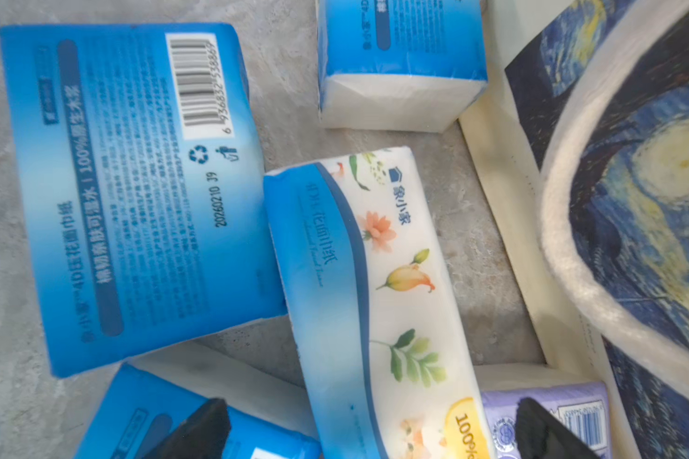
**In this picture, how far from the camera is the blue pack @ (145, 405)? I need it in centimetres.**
12.0

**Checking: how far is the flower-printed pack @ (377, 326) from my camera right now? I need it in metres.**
0.120

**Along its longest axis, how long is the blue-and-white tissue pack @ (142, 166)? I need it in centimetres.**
12.5

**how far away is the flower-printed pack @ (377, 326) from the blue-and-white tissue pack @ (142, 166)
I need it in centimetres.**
11.0

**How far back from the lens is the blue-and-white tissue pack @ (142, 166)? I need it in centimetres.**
12.4

